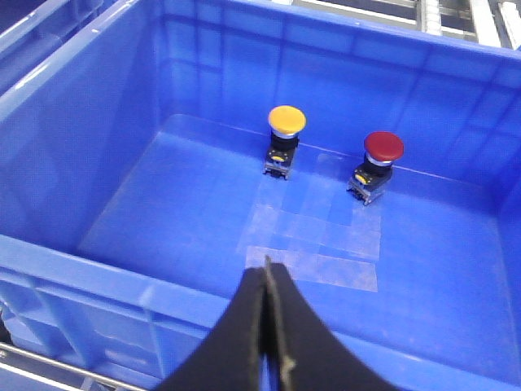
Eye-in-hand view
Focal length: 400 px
Q: What does the red button at (383, 146) measure across, in centimeters? Roughly is fine. Don't use digits.
A: four centimetres
Q: How far away from the viewer does the red button at (383, 146) sit, in centimeters? Roughly is fine. Don't use digits.
A: thirty-nine centimetres
Q: How far into the scene is the yellow button at (286, 120), counting from the camera, in centimeters? Roughly is fine. Don't use digits.
A: forty-one centimetres
